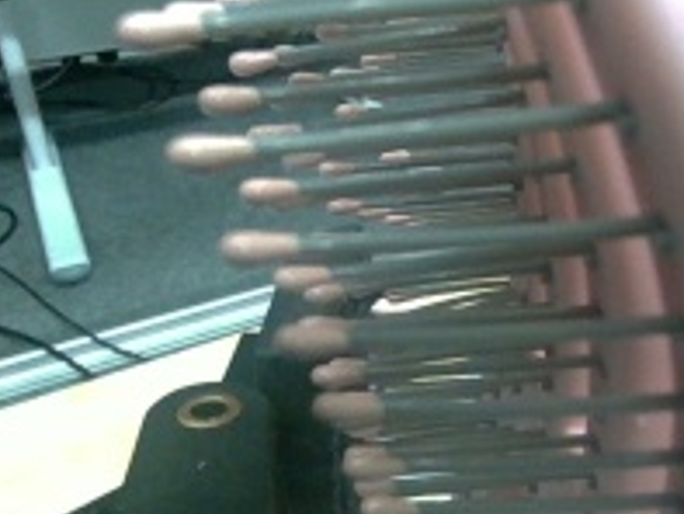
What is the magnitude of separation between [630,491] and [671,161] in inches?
1.13

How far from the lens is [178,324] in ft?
4.28

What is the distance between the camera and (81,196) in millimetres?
1584

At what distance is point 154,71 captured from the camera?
200.8 cm

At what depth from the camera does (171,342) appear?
1.27 m

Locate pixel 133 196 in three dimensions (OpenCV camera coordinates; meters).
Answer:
(-0.424, -0.124, 1.588)

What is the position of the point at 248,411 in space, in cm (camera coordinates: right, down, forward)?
(-0.9, 1.6, 7.7)

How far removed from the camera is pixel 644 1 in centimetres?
4.2

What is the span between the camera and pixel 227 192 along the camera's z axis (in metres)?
1.60

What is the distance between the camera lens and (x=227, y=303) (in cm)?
134.4

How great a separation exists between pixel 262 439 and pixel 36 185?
5.207ft

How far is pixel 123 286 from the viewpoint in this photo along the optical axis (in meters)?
1.38

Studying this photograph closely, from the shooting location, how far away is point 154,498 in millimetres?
66

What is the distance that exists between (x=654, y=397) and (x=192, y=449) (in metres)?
0.04

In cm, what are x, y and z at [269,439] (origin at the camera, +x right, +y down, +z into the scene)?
(-0.7, 1.8, 7.3)

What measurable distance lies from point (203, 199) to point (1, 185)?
1.361ft

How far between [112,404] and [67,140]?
146.9 centimetres

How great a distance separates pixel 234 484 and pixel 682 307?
4.1 centimetres
